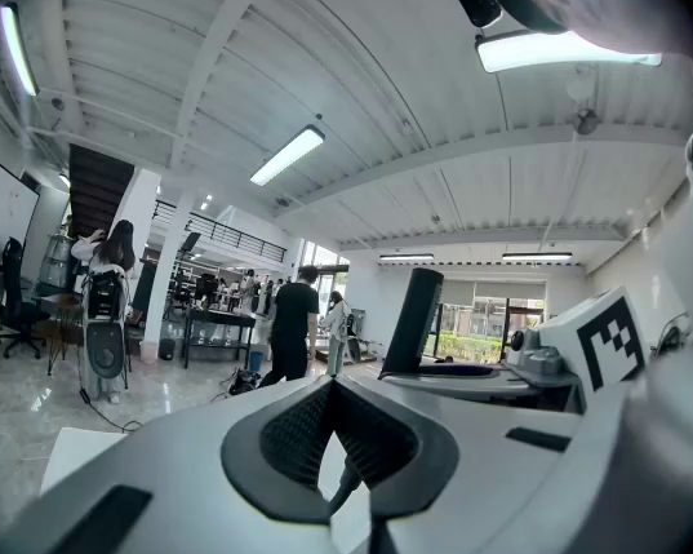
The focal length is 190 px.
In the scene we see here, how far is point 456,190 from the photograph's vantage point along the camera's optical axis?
220.0cm

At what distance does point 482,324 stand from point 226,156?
6021 millimetres

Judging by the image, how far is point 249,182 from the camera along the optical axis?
8.831 ft

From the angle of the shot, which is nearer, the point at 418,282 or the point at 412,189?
the point at 418,282

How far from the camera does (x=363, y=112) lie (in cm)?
141.4

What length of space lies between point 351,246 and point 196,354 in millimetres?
3904

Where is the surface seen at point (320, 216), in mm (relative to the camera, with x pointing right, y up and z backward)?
(-478, 1152, -3575)

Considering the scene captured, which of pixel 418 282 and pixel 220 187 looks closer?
pixel 418 282

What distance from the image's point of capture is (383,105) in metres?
1.306

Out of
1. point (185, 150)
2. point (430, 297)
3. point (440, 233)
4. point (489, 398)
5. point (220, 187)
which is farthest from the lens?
point (440, 233)

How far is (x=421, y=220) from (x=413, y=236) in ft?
2.117

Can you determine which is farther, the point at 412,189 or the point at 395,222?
the point at 395,222

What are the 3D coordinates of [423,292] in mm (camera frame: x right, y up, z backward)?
(60, -12, -146)

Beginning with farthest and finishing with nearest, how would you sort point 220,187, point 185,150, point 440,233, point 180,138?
point 440,233, point 220,187, point 185,150, point 180,138

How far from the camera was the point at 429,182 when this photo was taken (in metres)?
2.190

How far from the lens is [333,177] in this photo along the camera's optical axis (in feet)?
7.912

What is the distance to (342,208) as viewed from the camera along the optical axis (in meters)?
3.197

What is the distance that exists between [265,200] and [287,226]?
67.5cm

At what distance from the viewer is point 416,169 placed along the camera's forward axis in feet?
5.756

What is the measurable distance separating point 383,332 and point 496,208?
13.436 feet

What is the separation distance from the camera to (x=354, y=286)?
6135mm

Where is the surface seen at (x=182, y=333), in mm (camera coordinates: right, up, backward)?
(-2628, -917, -2461)

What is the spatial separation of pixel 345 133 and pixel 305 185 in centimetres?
113.8
